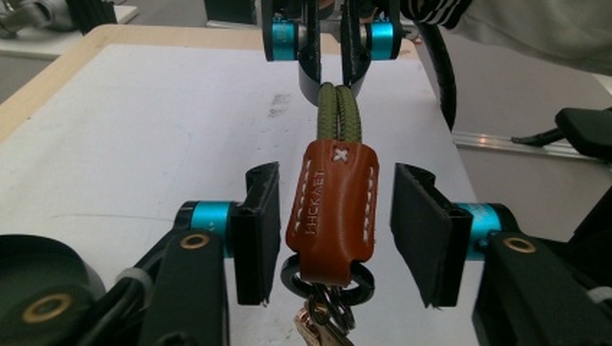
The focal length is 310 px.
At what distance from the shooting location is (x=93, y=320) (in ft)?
0.171

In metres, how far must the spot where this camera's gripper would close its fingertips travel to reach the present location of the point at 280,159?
0.228

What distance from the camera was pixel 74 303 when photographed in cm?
5.1

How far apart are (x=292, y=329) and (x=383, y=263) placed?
90 millimetres

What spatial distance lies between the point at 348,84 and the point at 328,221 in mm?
63

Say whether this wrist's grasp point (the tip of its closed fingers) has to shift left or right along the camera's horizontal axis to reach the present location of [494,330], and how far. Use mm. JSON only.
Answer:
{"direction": "right", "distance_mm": 31}

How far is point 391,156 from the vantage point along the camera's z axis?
0.346 metres

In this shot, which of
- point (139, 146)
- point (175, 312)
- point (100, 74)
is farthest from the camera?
point (100, 74)

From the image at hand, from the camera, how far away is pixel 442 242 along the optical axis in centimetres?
7.3

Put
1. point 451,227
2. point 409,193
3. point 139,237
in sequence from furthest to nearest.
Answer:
point 139,237 > point 409,193 > point 451,227

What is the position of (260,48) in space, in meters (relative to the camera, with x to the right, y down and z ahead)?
(-0.078, -0.214, 0.536)

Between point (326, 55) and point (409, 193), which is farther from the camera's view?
point (326, 55)

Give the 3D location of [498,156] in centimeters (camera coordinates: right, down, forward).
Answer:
(78.6, -6.8, 127.2)

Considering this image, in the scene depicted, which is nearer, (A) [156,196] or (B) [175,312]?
(B) [175,312]

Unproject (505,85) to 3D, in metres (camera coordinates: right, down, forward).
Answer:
(1.045, -0.458, 1.628)

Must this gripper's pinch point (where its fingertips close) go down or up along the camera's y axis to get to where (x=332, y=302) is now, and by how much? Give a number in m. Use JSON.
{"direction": "down", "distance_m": 0.036}

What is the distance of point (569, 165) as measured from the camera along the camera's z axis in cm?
125.1

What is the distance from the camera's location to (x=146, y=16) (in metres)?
2.188

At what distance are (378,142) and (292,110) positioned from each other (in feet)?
0.380

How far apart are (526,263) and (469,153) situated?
137.3cm

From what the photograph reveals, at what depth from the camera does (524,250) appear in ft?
0.215

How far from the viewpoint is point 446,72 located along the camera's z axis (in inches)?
12.90

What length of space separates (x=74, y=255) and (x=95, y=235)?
0.040 meters

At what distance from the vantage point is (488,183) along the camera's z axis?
3.837ft

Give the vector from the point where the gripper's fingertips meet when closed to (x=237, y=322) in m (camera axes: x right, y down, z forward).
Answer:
(-0.060, 0.101, 0.113)

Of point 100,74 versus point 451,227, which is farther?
point 100,74

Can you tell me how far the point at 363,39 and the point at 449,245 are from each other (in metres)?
0.094
